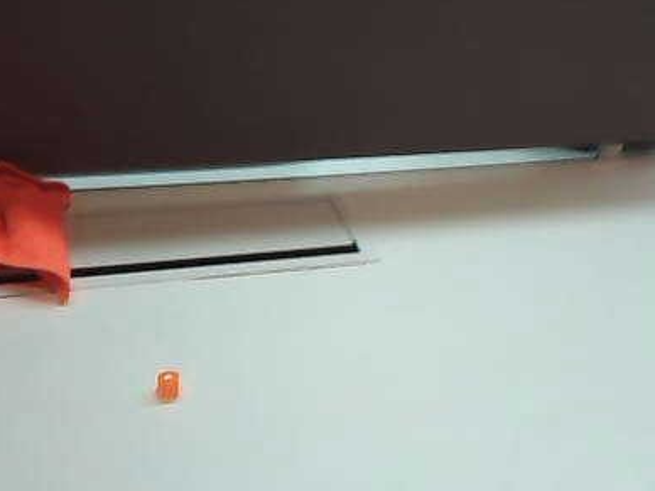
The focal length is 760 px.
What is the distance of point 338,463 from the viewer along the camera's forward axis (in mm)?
408

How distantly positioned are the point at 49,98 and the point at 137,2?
0.102 metres

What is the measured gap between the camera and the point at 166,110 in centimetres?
63.3

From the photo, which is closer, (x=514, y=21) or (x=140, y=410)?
(x=140, y=410)

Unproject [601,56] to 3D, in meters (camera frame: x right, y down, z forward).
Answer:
(0.254, -0.175, 0.712)

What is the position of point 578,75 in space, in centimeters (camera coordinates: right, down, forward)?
(23.4, -15.9, 71.7)

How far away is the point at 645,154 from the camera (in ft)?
2.656

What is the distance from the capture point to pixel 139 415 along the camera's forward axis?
43.1 centimetres

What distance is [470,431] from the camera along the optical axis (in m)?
0.434

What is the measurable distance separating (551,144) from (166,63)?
37.5cm

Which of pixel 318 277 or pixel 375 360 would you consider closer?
pixel 375 360

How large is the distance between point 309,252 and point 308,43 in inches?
6.82

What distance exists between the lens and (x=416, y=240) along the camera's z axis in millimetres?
623

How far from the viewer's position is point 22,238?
0.538 m

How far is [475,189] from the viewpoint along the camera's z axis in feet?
2.338

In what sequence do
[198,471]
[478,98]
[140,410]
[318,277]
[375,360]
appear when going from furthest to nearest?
[478,98]
[318,277]
[375,360]
[140,410]
[198,471]

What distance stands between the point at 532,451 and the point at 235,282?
24.0 cm

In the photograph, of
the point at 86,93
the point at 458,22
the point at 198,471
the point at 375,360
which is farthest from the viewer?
the point at 458,22

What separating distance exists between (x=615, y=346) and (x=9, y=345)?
393 millimetres

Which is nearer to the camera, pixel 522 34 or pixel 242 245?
pixel 242 245

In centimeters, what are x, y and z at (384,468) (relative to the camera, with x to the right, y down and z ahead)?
(3.0, 12.0, 40.6)

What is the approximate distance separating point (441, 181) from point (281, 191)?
15.4 centimetres

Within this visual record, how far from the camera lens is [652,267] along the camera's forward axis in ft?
1.992
